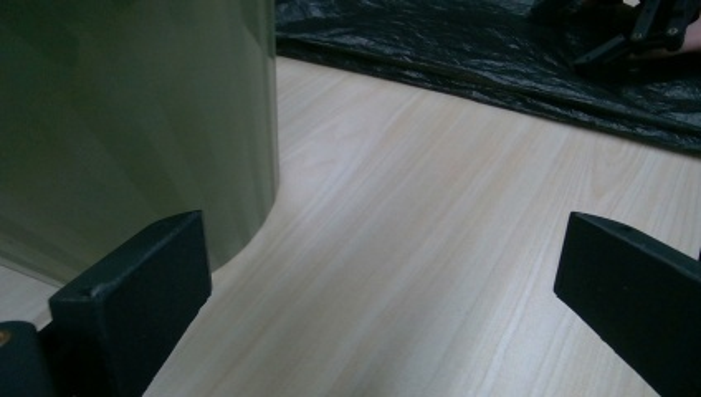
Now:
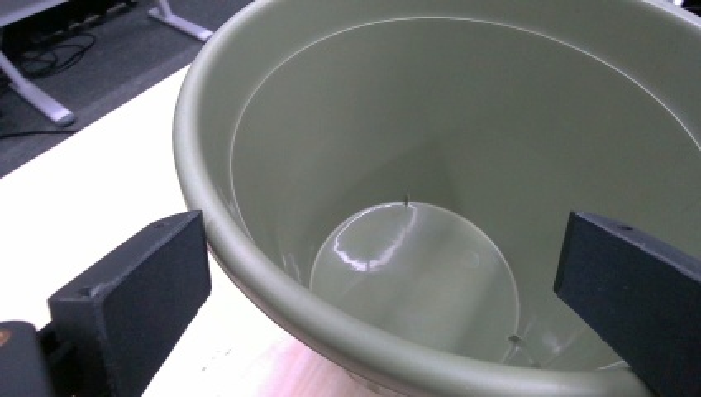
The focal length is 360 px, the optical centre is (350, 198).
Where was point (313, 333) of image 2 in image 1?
out of view
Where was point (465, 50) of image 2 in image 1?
out of view
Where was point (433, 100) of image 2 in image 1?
out of view
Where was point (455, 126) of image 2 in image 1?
out of view
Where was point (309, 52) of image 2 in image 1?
out of view
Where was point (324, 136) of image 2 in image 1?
out of view
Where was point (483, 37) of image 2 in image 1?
out of view
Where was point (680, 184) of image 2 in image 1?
out of view
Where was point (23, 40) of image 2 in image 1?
out of view
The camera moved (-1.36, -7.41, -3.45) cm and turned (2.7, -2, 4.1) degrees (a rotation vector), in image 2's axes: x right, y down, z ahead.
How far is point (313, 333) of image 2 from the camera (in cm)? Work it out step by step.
Same point in image 1: out of view, so can't triangulate
Estimated depth ≈ 7.6 cm
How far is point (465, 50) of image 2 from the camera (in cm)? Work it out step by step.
Same point in image 1: out of view, so can't triangulate
Estimated depth ≈ 19.9 cm
